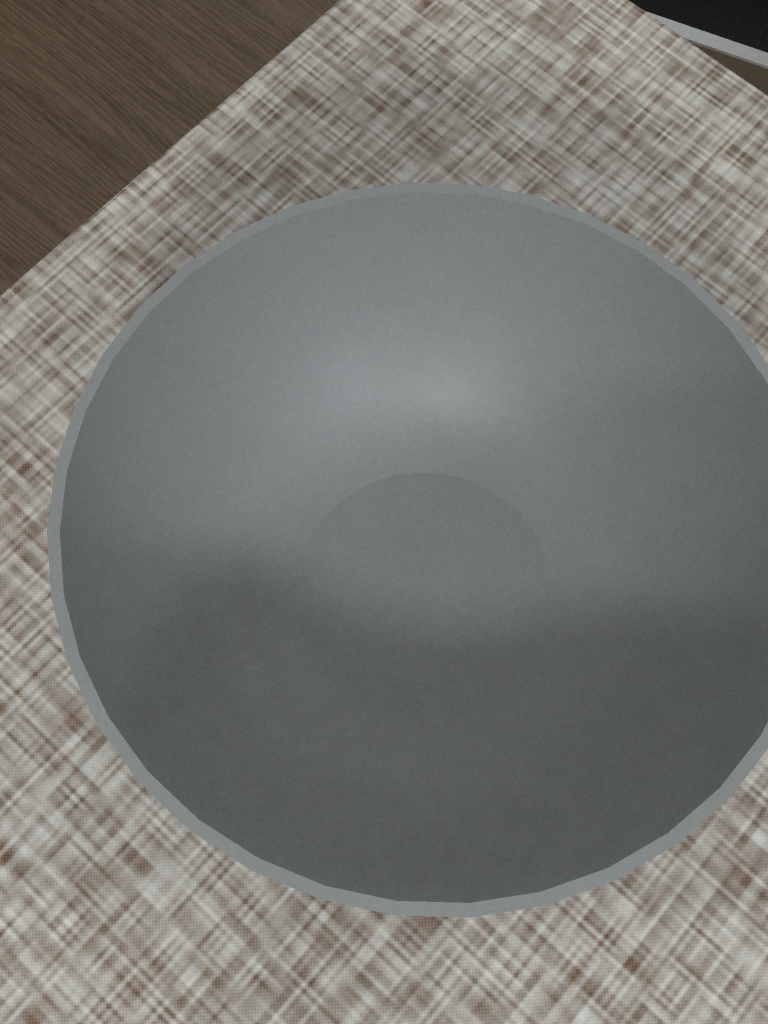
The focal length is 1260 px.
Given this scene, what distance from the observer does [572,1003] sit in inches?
13.11

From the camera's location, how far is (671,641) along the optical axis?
343 mm

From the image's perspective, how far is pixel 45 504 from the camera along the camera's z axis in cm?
37.9

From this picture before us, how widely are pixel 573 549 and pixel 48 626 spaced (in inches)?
6.08

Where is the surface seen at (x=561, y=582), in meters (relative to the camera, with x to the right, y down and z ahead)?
(0.052, 0.021, 0.368)

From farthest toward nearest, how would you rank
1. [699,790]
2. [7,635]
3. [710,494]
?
[7,635] > [710,494] > [699,790]

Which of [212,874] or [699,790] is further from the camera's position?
[212,874]

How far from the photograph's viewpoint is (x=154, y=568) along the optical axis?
340mm

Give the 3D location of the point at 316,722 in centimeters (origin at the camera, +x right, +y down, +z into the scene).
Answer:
(-1.9, 5.8, 35.0)

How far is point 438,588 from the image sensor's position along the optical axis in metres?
0.368

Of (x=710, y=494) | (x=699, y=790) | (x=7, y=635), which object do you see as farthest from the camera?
(x=7, y=635)

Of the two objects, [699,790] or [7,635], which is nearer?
[699,790]

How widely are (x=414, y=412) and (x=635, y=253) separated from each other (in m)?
0.084

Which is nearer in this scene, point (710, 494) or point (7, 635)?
point (710, 494)

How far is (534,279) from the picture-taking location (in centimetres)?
35.3

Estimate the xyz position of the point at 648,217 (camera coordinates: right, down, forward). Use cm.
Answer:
(8.7, -9.7, 41.7)

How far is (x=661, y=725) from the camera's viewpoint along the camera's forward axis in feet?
1.077

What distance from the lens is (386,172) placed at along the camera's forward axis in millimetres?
421

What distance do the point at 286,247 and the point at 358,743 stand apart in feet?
0.448

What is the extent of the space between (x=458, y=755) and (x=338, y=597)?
5.7 cm

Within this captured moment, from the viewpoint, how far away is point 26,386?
39.2cm

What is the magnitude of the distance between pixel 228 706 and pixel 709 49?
2.039 ft

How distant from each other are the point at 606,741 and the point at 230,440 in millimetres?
134
